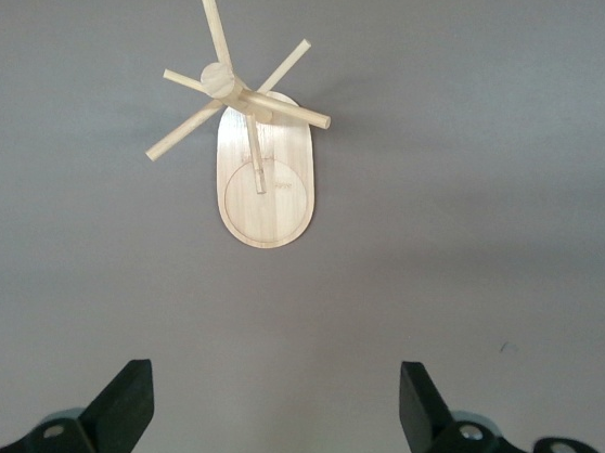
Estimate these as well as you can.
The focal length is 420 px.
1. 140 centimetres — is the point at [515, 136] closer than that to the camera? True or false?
True.
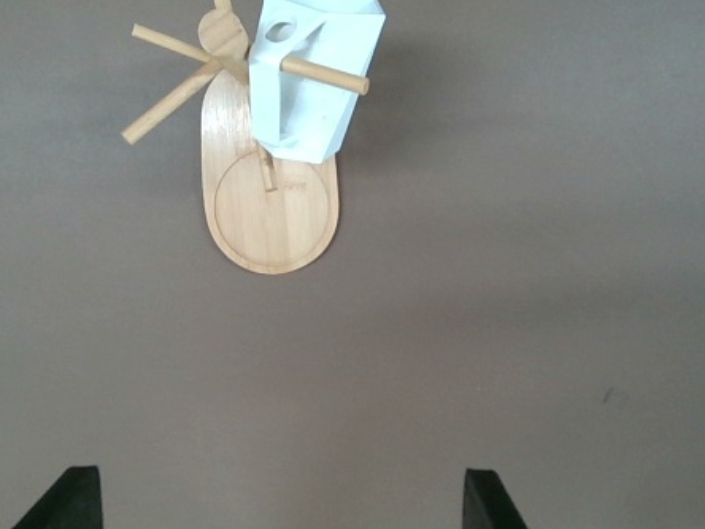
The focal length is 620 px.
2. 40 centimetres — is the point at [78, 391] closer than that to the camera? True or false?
False.
